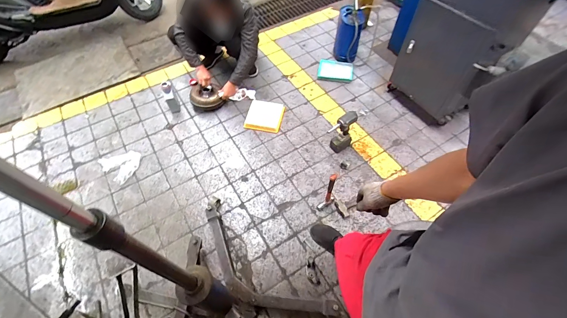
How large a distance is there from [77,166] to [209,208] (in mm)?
932

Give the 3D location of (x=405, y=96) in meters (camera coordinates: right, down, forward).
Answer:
(0.833, -0.425, 1.913)

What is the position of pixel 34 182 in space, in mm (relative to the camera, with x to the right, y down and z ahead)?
(-286, 28, 321)

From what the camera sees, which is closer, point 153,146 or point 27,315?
point 27,315

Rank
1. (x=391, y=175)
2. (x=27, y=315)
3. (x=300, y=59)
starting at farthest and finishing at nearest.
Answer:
(x=300, y=59)
(x=391, y=175)
(x=27, y=315)

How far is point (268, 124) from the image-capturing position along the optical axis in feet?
6.021

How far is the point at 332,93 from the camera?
2.048 m

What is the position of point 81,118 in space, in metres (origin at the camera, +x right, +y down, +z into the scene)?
(-1.385, -0.278, 1.923)

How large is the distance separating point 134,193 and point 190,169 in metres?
0.335

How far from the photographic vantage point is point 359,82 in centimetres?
207.8

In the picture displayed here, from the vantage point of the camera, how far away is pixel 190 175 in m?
1.685

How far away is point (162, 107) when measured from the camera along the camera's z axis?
6.510 feet

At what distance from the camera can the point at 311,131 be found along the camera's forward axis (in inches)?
73.22

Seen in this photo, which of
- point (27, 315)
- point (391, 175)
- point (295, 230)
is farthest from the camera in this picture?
point (391, 175)

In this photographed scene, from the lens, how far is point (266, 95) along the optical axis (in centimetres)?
203.3

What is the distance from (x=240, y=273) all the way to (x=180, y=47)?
4.707ft

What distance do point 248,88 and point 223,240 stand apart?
113.6 cm

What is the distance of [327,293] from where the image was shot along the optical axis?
1.324 metres

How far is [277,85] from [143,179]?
111.0 centimetres

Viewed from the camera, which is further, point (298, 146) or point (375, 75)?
point (375, 75)

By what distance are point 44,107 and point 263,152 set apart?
1623 millimetres

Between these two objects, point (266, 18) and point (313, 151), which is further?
point (266, 18)

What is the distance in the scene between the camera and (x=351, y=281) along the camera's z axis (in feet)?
2.393
